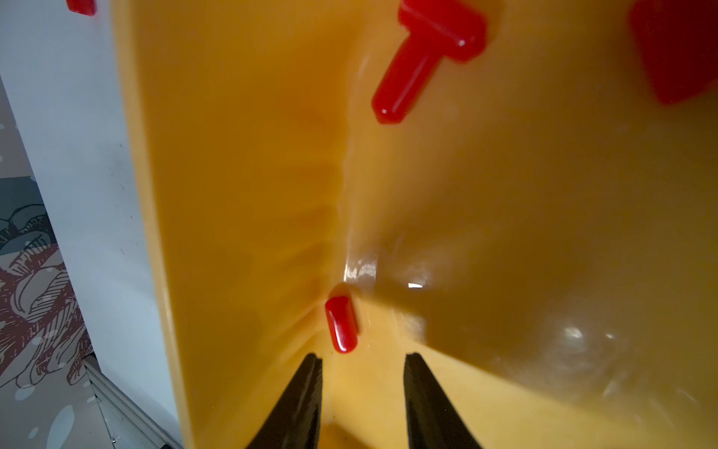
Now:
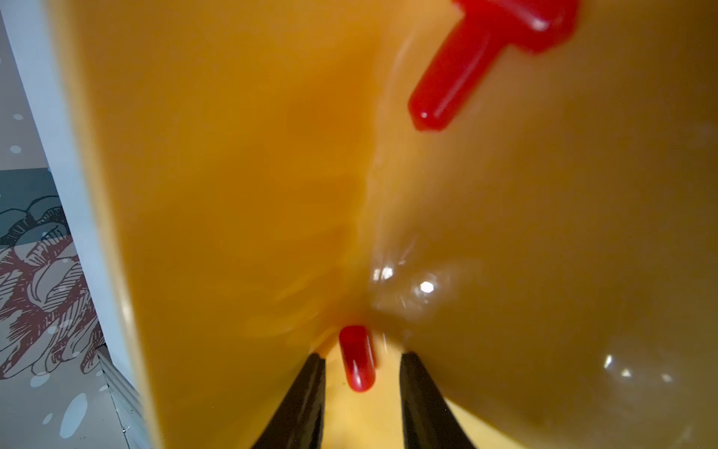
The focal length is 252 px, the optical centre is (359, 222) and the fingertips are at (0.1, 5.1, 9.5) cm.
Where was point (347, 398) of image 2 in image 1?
[336, 365]
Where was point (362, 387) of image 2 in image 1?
[346, 349]
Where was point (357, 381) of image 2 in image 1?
[341, 342]
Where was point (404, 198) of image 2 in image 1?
[375, 182]
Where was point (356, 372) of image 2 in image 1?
[340, 335]
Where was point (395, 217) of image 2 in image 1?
[369, 198]
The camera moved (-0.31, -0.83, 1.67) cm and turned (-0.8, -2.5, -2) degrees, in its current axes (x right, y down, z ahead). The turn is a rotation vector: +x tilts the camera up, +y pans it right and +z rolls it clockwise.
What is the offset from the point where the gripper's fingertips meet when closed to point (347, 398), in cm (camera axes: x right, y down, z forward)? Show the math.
Match in image 1: (336, 365)
Lens distortion: small
Without the rotation = (336, 365) rotated by (0.8, 2.5, 2) degrees = (342, 359)
Shift in y = 359 - 398 = -39 px
Pixels from centre = 359 - 222 = 137 px
Depth = (focal length * move down - pixels from centre * move ahead) / shift = (252 * (-0.83) - 137 * 1.67) / (-39) = (-209.16 - 228.79) / (-39) = -437.95 / (-39) = 11.2 cm
Right of the camera ~ -0.5 cm
Down from the camera ~ 7.3 cm
Offset = (right, down, depth) - fingertips = (-0.5, 7.3, 11.2) - (0.1, 5.1, 9.5) = (-0.6, 2.2, 1.7) cm
Between the fingers? no
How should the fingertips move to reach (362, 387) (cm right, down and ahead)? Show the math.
Match in image 1: (346, 349)
Lens distortion: small
Without the rotation = (346, 349) rotated by (0.8, 2.5, 2) degrees = (353, 344)
Shift in y = 344 - 387 = -43 px
Pixels from centre = 344 - 222 = 122 px
Depth = (focal length * move down - pixels from centre * move ahead) / shift = (252 * (-0.83) - 122 * 1.67) / (-43) = (-209.16 - 203.74) / (-43) = -412.9 / (-43) = 9.6 cm
Right of the camera ~ 0.1 cm
Down from the camera ~ 5.9 cm
Offset = (right, down, depth) - fingertips = (0.1, 5.9, 9.6) - (0.1, 5.1, 9.5) = (0.0, 0.8, 0.1) cm
Between the fingers? yes
